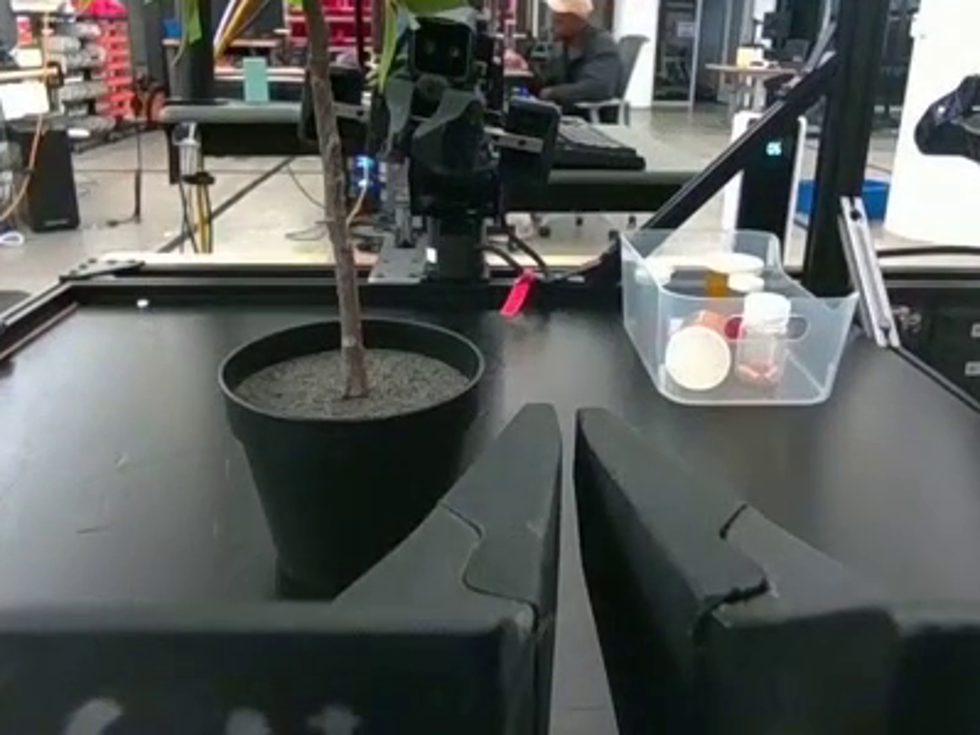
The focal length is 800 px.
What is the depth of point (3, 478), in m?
0.466
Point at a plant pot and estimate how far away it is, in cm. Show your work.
Position in the image: (354, 475)
Edge pixels: (255, 479), (475, 410)
Size in pixels = √((475 - 255)² + (479 - 410)²) = 231 px
Actual size ≈ 10.6 cm
Depth = focal length · actual size / size in pixels = 800 · 10.6 / 231 = 36.7 cm
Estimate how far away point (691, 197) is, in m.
0.775
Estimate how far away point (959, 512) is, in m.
0.451
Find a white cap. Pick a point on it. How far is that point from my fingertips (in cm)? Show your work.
Where the fingertips would meet: at (569, 439), depth ≈ 11.0 cm
White cap: at (698, 357), depth ≈ 57.3 cm
Ahead = object depth - fingertip depth = 57.3 - 11.0 = 46.3 cm
Right of the fingertips ≈ 13.6 cm
Down from the fingertips ≈ 2.2 cm
Straight-line distance = √(ahead² + right² + down²) = √(46.3² + 13.6² + 2.2²) = 48.3 cm
